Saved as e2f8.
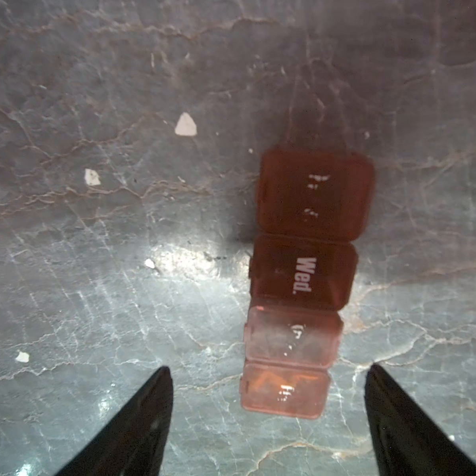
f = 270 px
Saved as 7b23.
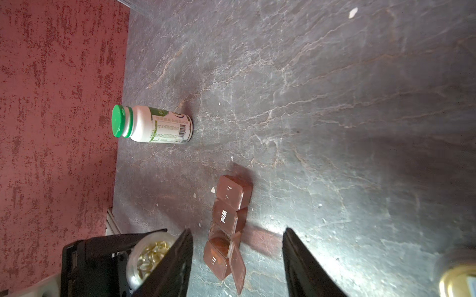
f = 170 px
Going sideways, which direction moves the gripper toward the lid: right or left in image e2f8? Right
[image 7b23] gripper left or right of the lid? Right
